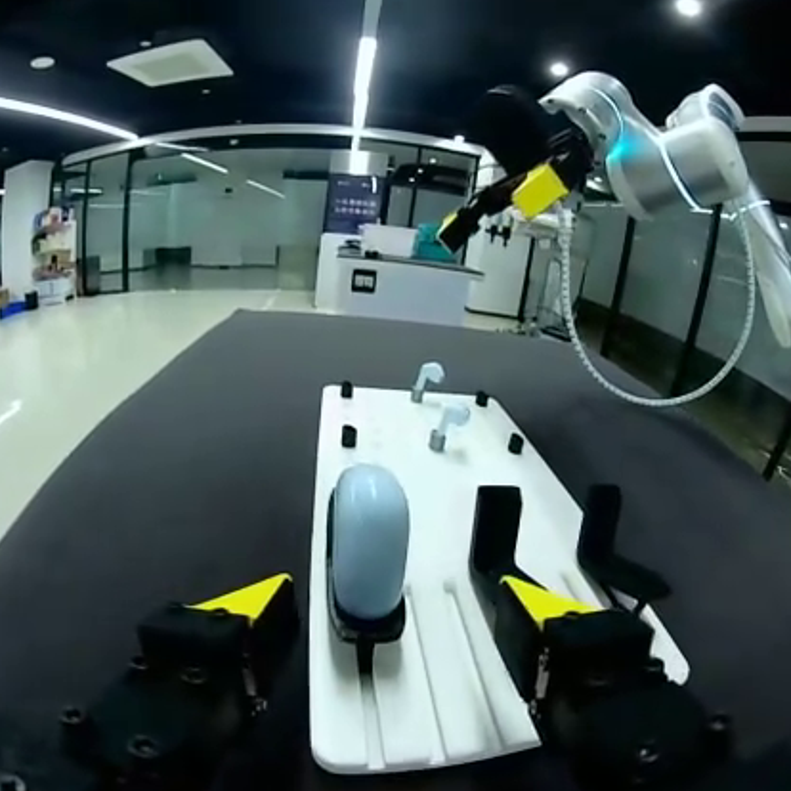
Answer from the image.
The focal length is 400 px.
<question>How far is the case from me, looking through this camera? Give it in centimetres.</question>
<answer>11 cm.</answer>
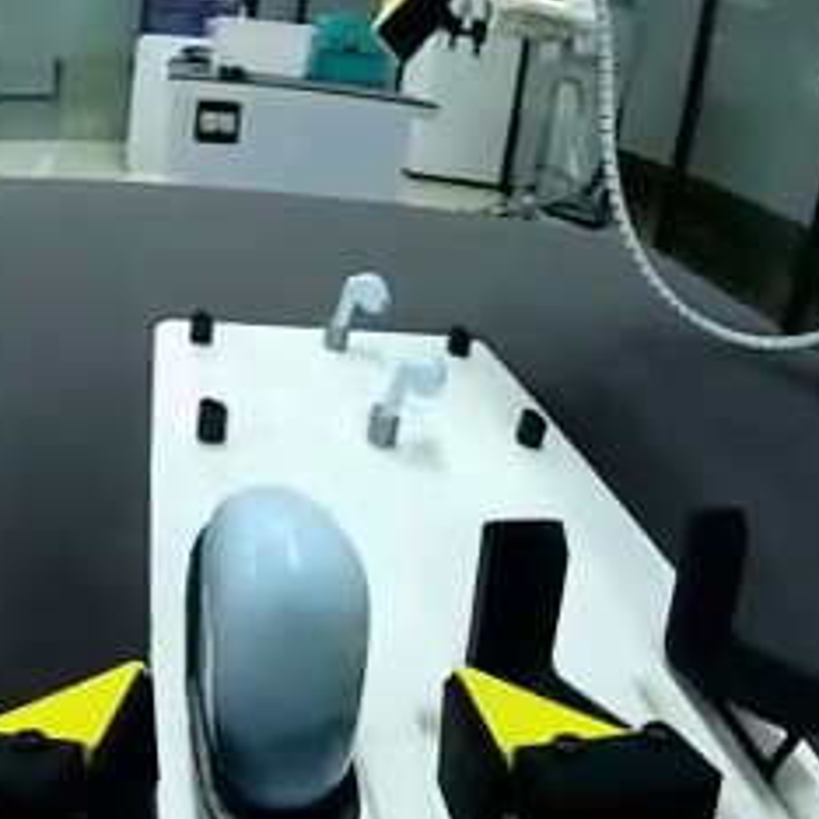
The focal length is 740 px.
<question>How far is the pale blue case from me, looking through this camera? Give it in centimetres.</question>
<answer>10 cm.</answer>
